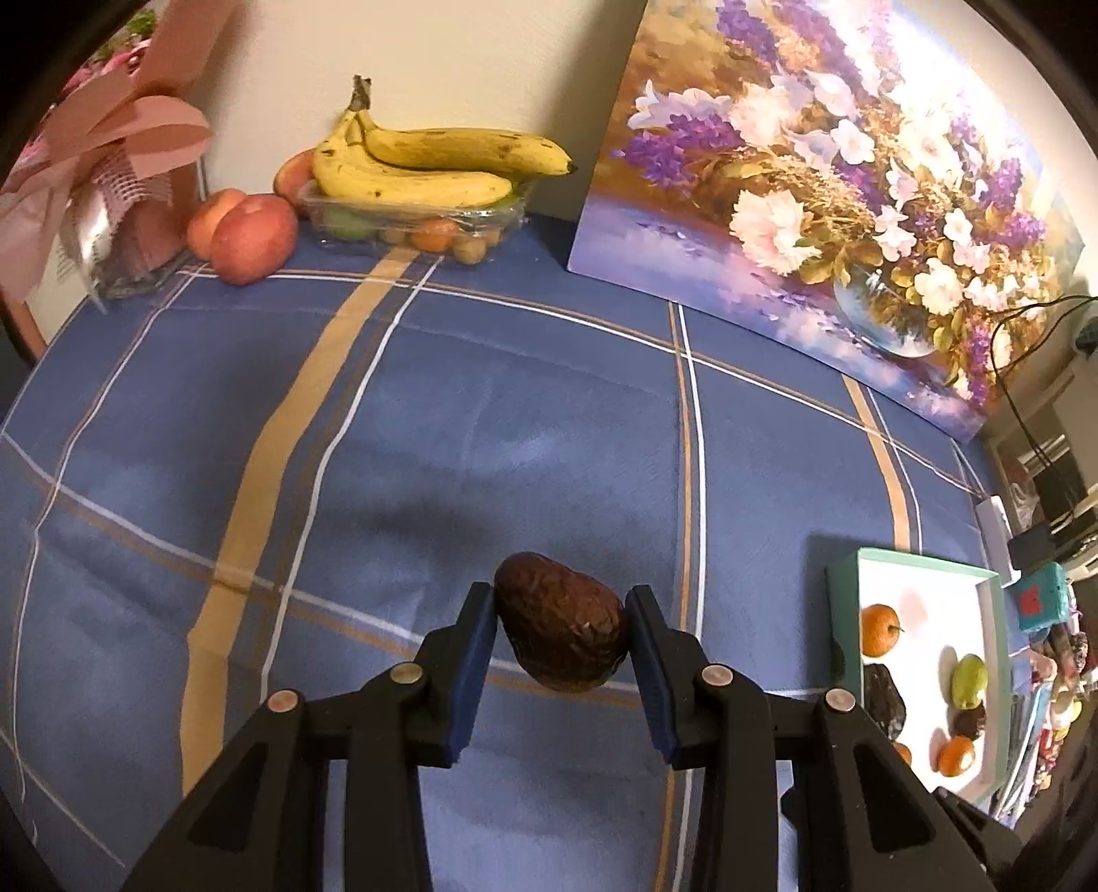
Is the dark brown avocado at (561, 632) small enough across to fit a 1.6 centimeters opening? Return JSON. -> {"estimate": false}
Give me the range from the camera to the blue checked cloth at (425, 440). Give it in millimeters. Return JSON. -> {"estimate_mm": 209}
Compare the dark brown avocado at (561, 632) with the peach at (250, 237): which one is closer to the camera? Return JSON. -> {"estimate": "dark brown avocado"}
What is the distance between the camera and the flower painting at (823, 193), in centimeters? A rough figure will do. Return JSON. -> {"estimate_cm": 22}
